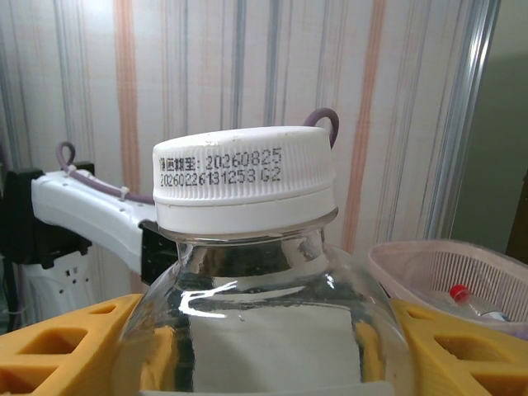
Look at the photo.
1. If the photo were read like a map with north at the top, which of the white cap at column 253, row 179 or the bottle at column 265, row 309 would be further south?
The bottle.
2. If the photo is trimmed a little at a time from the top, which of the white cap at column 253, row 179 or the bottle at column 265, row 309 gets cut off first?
The white cap.
